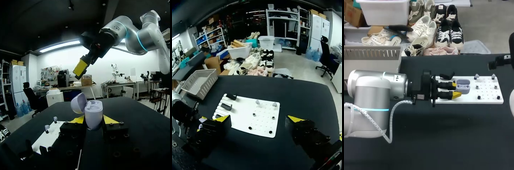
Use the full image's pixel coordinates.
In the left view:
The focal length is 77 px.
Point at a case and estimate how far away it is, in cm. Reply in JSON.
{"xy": [93, 114], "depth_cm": 9.5}
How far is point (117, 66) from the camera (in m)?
3.06
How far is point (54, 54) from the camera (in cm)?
302.5
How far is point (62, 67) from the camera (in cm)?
304.6
